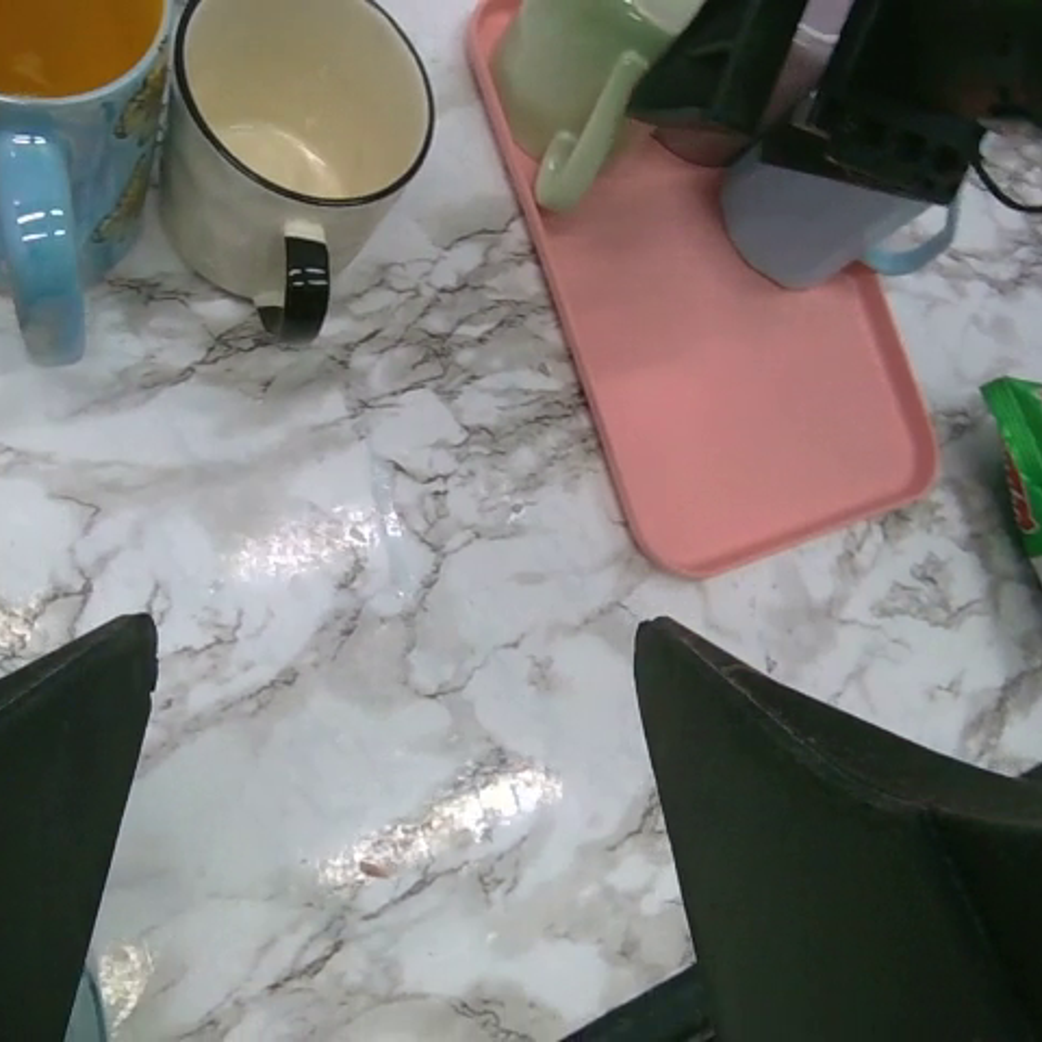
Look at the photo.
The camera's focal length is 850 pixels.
**Given that the handle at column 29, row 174 won't move, must the mug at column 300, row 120 go left or right to reach it?**
left

**Is the measured width of the handle below 3.3cm? True or false?**
true

**For a robot that picked up the mug, which way would it carry it to reach the tray at column 758, row 411, left or right in the frame?**
right

**Toward the tray at column 758, row 411, does the mug need to move up or down in the image?**
down

**Depth from the camera, the handle as reference: is the tray at column 758, row 411 closer or farther?**
farther

**Toward the handle: does the mug go closer to the camera or farther from the camera?**
closer

